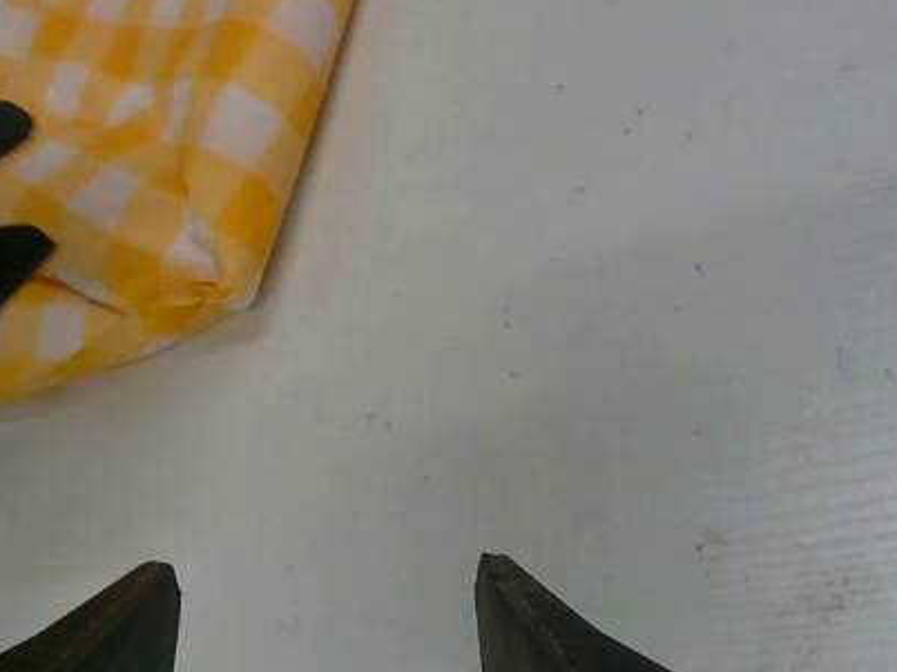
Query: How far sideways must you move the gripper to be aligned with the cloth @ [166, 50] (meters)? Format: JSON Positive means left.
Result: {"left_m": 0.077}
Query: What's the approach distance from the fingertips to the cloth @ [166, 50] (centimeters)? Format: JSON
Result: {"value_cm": 30.7}
